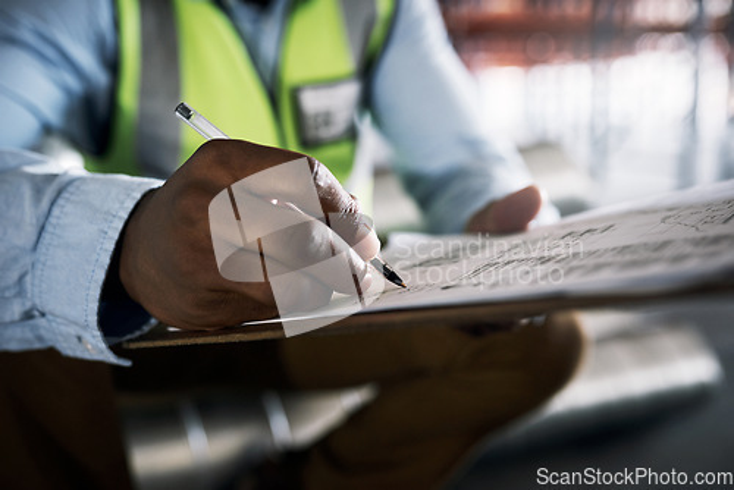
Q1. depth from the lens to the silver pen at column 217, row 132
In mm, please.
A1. Maybe 423mm.

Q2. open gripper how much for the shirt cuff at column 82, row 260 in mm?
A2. About 63mm across.

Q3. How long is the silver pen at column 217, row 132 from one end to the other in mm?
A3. It comes to about 142mm.

